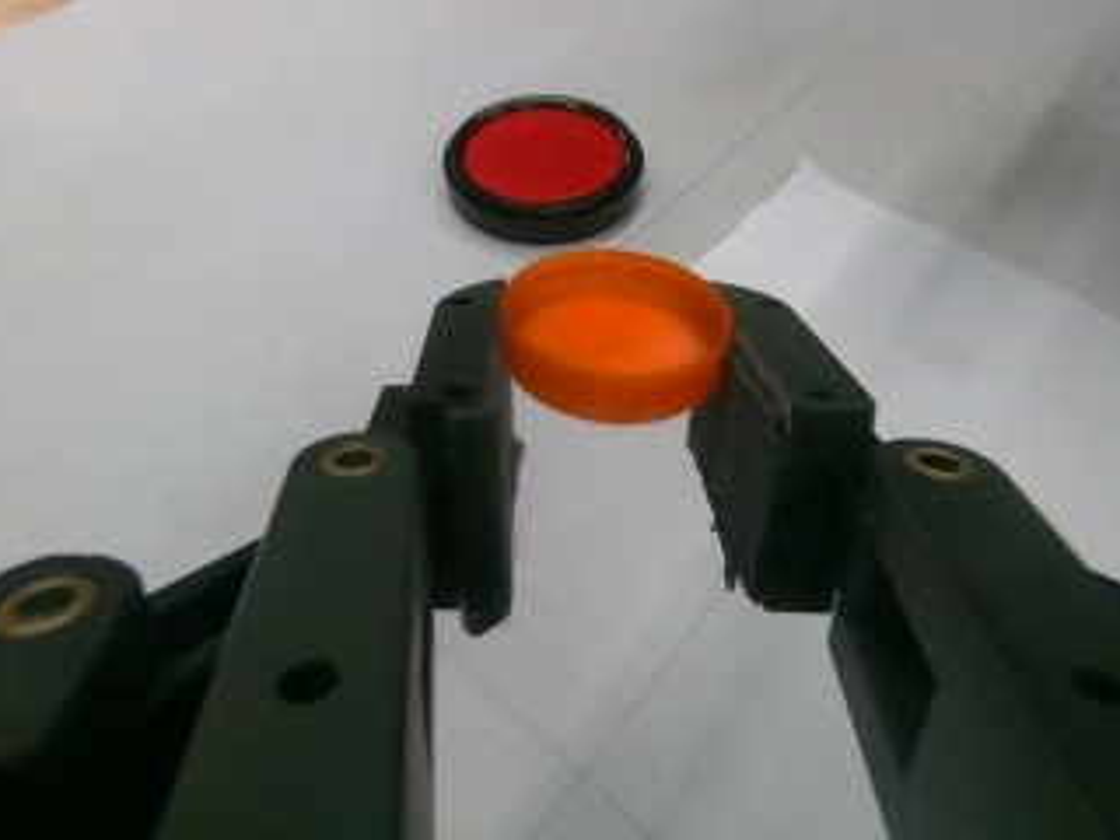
What does the orange cap at (617, 334) measure across in millimeters? Roughly is fine.
roughly 30 millimetres
From the camera, how far is the orange cap at (617, 334) in millimeters? Roughly is fine.
roughly 105 millimetres
